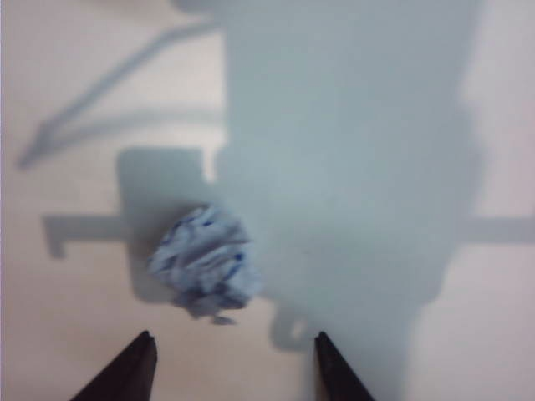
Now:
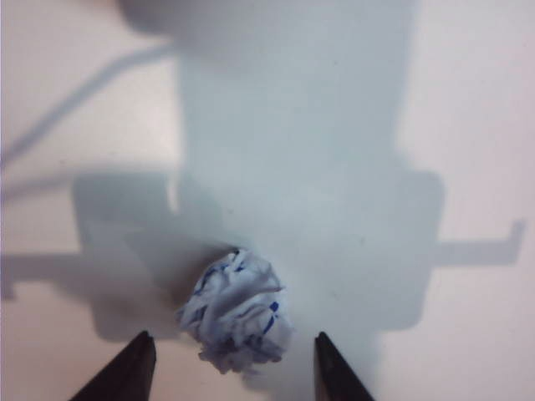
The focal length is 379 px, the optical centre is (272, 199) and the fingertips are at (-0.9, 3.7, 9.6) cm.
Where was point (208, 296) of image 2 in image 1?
[176, 247]
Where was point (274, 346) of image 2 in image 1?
[238, 292]
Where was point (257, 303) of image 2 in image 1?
[222, 253]
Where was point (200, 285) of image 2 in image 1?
[168, 236]
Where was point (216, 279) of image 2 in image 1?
[182, 231]
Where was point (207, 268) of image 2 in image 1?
[176, 221]
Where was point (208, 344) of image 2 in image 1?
[179, 291]
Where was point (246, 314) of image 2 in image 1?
[211, 262]
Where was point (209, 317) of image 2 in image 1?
[178, 266]
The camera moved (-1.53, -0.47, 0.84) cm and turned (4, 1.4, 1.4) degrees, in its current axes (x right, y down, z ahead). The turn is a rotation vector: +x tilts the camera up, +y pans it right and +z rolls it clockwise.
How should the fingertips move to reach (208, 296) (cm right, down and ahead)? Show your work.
In image 1: (176, 247)
Lens distortion: small
Corrected for the turn = (176, 247) rotated by (-4, -1.4, -1.4) degrees = (166, 277)
Disparity in x = 166 - 208 = -42 px
Pixels from centre = 166 - 272 = -106 px
Depth = (focal length × move right - pixels from centre × move ahead) / disparity = (379 × (-1.53) - (-106) × 0.84) / (-42) = (-579.87 - (-89.04)) / (-42) = -490.83 / (-42) = 11.7 cm
Right of the camera = (x - centre x) × depth / focal length = (208 - 272) × 11.7 / 379 = -2.0 cm
Down from the camera = (y - centre y) × depth / focal length = (296 - 199) × 11.7 / 379 = 3.0 cm
From the fingertips = (right, down, depth) - fingertips = (-2.0, 3.0, 11.7) - (-0.9, 3.7, 9.6) = (-1.1, -0.7, 2.1) cm
Would the fingertips close on that exact spot? no
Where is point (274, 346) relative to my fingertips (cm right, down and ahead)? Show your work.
In image 1: (238, 292)
Lens distortion: small
Corrected for the turn = (238, 292) rotated by (-4, -1.4, -1.4) degrees = (231, 322)
Disparity in x = 231 - 274 = -43 px
Pixels from centre = 231 - 272 = -41 px
Depth = (focal length × move right - pixels from centre × move ahead) / disparity = (379 × (-1.53) - (-41) × 0.84) / (-43) = (-579.87 - (-34.44)) / (-43) = -545.43 / (-43) = 12.7 cm
Right of the camera = (x - centre x) × depth / focal length = (274 - 272) × 12.7 / 379 = 0.1 cm
Down from the camera = (y - centre y) × depth / focal length = (346 - 199) × 12.7 / 379 = 4.9 cm
From the fingertips = (right, down, depth) - fingertips = (0.1, 4.9, 12.7) - (-0.9, 3.7, 9.6) = (1.0, 1.2, 3.1) cm
Would the fingertips close on that exact spot? no
